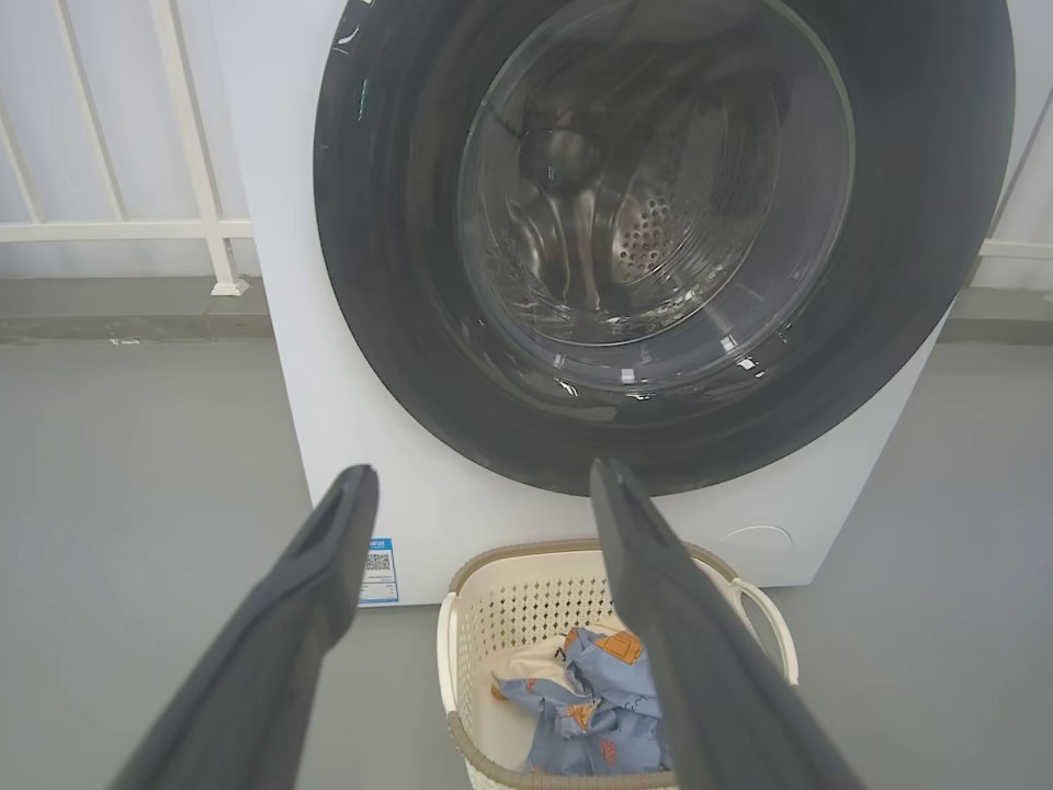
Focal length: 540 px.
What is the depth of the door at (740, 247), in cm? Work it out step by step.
True size ≈ 46.1 cm
Edges: (323, 247), (978, 247)
Size in the image = 978 - 323 = 655 px
Depth = focal length × true size / size in the image = 540 × 46.1 / 655 = 38.0 cm
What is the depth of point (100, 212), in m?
1.123
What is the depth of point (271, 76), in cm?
33.2
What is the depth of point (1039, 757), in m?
0.482
